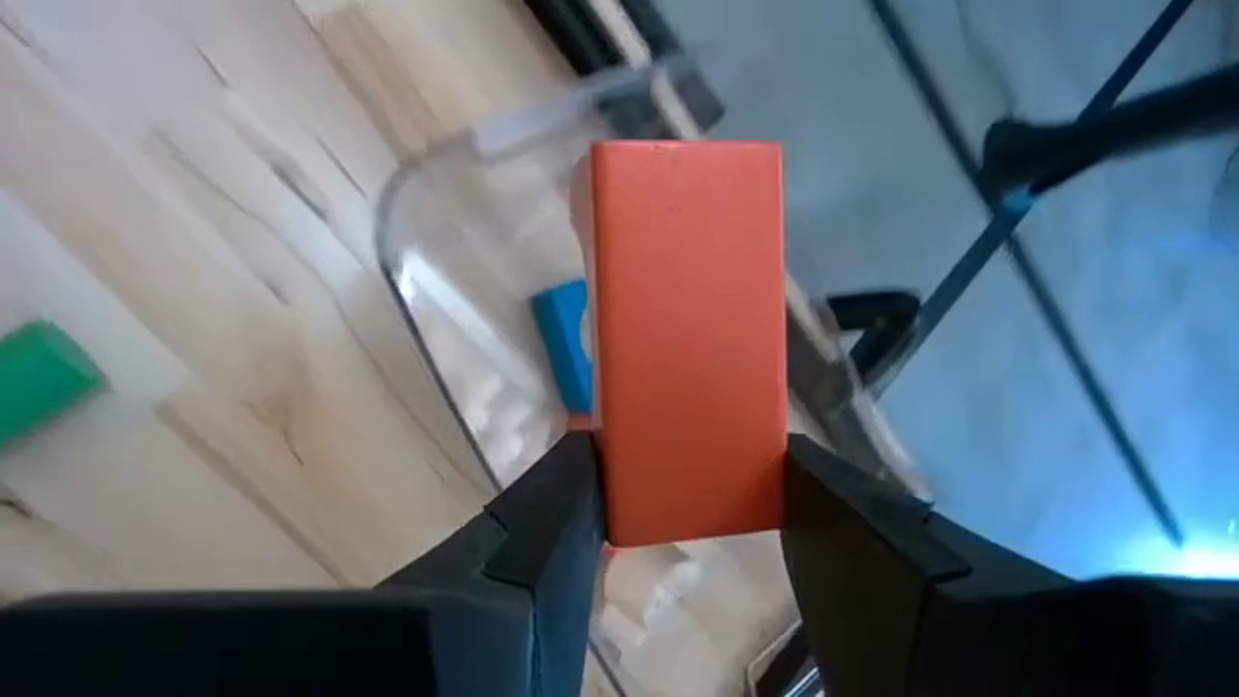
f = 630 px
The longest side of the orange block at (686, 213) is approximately 2.3in.
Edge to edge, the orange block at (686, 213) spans 1.1in.
